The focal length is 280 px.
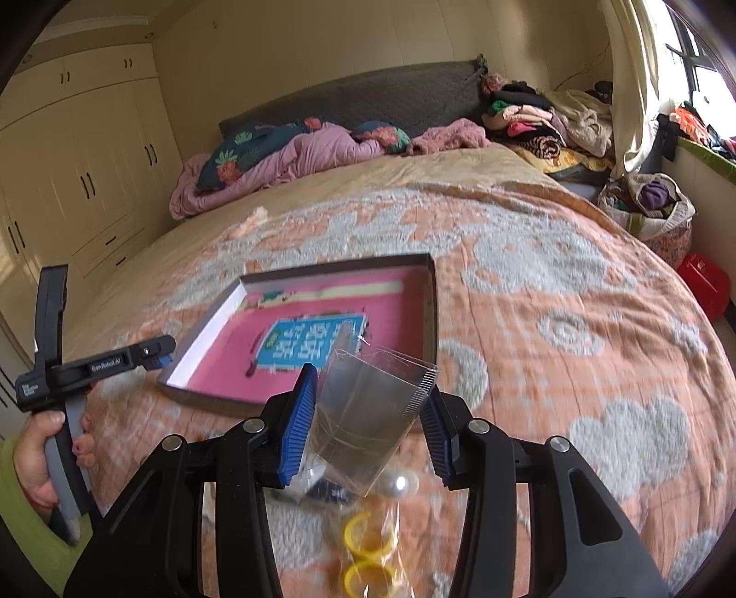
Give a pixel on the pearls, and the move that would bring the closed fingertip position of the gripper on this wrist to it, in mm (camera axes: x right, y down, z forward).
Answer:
(396, 483), offset (19, 80, 25)

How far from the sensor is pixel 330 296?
38.6 cm

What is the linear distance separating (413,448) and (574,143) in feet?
5.591

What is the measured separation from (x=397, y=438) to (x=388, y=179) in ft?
3.110

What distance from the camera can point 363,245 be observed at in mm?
499

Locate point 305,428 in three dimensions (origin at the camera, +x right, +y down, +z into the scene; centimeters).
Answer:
(-2.1, 4.5, 9.2)

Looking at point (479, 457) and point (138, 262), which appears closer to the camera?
point (479, 457)

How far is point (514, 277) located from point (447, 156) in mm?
989

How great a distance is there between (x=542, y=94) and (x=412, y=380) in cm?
209.3

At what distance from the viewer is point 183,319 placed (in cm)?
41.9

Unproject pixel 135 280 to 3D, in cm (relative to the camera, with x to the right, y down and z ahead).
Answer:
(-83.9, -7.8, 77.5)

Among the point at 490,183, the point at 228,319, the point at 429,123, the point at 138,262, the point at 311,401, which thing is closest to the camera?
the point at 311,401

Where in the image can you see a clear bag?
[368,413]

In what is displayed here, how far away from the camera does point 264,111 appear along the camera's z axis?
178.6 centimetres

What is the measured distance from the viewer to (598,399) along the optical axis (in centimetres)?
16.9

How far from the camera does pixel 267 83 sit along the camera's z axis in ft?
5.688

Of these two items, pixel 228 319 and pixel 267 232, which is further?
pixel 267 232

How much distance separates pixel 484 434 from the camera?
6.8 cm

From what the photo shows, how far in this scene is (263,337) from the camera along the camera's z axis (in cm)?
33.7
